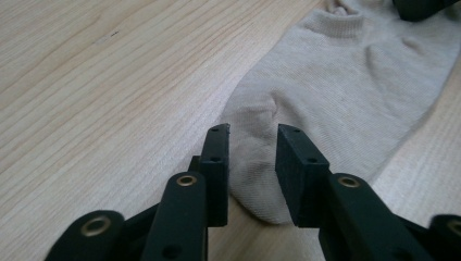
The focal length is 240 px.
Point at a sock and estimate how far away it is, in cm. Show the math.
Position in the image: (346, 82)
Endpoints: (277, 45), (399, 144)
Span in pixels = sqrt((399 - 277)^2 + (144 - 45)^2) = 157 px
Actual span: about 8.4 cm
Depth = focal length * actual span / span in pixels = 240 * 8.4 / 157 = 12.8 cm
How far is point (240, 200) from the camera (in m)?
0.107
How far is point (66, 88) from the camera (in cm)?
13.7
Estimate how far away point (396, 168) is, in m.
0.113
